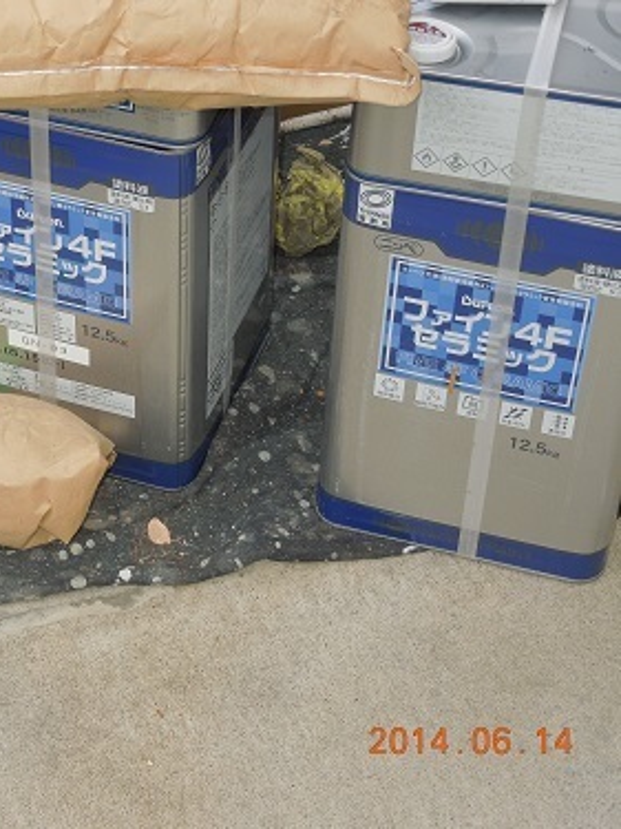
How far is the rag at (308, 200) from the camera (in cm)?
186.8
